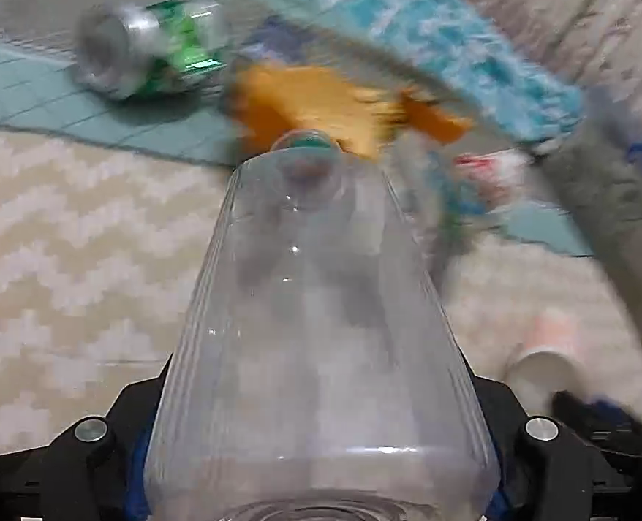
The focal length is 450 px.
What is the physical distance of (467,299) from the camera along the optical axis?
32.6 centimetres

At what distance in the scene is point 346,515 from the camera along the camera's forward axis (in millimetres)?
69

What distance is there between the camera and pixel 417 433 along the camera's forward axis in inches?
2.71

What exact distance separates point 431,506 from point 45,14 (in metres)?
0.39

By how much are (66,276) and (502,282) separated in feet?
1.10

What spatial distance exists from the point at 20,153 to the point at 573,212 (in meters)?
0.85

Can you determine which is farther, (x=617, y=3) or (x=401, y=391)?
(x=617, y=3)

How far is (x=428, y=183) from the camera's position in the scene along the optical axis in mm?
341

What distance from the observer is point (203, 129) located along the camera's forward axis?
0.914 ft

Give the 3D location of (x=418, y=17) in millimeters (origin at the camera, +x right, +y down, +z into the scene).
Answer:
(233, -573, 932)

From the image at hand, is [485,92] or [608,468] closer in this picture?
[608,468]

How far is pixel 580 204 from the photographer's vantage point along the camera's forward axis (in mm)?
741

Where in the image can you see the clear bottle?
(316, 365)

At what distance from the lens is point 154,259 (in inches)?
8.00

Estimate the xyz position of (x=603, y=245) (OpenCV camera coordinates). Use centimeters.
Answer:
(51.7, -2.1, 70.4)

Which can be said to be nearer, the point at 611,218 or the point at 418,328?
the point at 418,328

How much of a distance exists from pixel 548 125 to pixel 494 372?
0.79 meters

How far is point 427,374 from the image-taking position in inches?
3.15
